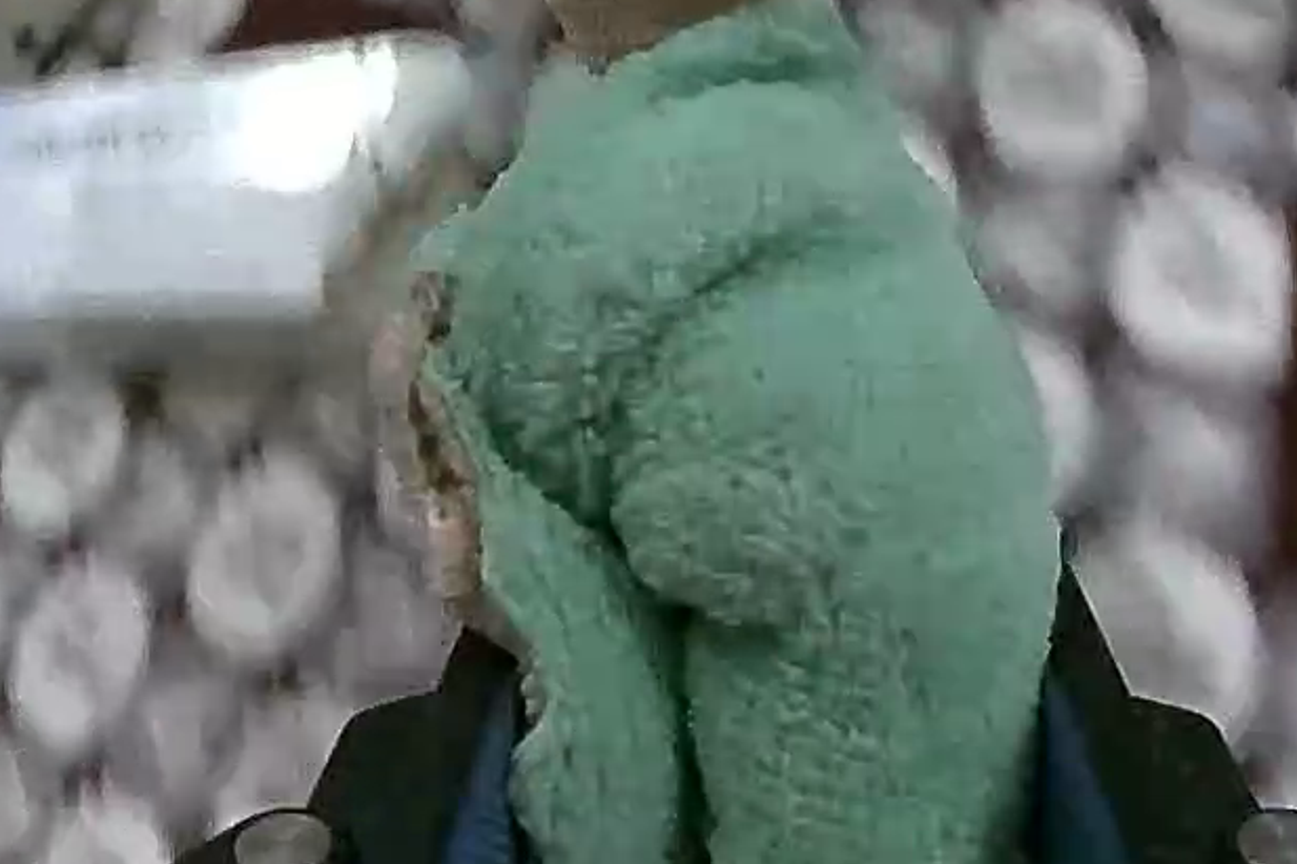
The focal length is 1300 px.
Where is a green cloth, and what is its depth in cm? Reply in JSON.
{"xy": [726, 377], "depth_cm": 9.8}
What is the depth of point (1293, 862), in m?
0.073
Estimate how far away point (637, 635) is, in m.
0.098
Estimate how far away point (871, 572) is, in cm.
9.4
